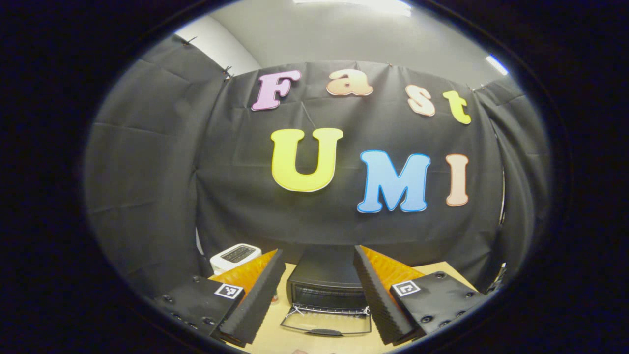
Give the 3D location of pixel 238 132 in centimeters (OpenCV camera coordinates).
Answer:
(-43.4, -30.5, 77.8)

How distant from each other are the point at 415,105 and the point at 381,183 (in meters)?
0.533

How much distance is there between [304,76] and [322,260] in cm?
104.3

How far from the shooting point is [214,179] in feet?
2.512

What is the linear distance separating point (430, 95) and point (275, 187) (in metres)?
1.084

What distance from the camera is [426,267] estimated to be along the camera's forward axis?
571mm

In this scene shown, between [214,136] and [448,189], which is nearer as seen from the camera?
[448,189]

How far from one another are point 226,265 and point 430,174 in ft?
3.250

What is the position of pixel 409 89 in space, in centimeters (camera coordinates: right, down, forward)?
(53.8, -58.4, 62.7)

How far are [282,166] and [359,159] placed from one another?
0.355m

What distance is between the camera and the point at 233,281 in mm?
79

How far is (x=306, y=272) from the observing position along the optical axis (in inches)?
16.20

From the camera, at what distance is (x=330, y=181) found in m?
0.696

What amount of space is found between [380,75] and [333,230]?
99.5 cm

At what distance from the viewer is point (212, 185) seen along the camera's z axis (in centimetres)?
76.6

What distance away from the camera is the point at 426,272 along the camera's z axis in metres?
0.522

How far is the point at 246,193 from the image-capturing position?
0.742 m

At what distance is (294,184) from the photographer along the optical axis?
711 millimetres

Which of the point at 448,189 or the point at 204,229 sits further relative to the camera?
the point at 204,229

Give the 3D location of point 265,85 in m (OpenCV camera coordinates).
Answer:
(-0.303, -0.661, 0.770)
